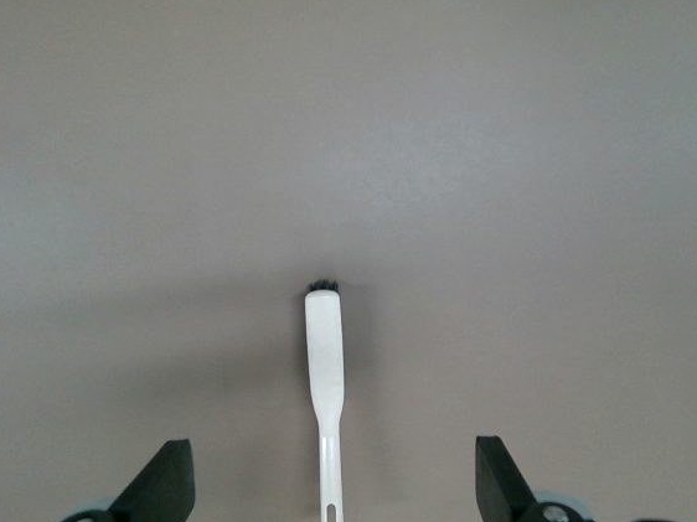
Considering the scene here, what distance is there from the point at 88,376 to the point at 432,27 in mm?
577

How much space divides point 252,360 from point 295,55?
1.180 ft

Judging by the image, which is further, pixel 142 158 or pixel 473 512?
pixel 473 512

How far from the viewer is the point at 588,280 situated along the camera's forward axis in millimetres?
574

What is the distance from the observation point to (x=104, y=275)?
1.883 feet

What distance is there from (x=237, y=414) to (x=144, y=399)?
114 millimetres

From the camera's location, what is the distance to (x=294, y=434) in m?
0.594

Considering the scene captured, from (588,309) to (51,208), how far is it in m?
0.650

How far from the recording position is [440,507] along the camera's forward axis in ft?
1.984

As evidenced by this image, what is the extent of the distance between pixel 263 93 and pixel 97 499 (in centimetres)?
53.4

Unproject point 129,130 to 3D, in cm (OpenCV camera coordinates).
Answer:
(-24.8, -14.8, 55.5)

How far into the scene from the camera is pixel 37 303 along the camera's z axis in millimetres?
577

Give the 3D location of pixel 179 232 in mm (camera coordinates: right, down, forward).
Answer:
(-198, -33, 569)

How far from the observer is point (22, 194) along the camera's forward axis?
0.563 meters

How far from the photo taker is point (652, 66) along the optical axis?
0.547 metres

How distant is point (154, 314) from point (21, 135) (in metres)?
0.249

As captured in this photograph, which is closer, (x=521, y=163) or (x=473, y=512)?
(x=521, y=163)

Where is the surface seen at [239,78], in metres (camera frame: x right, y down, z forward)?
(-0.122, -0.206, 0.549)

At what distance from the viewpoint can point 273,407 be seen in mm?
591

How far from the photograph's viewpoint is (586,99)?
55.2 cm
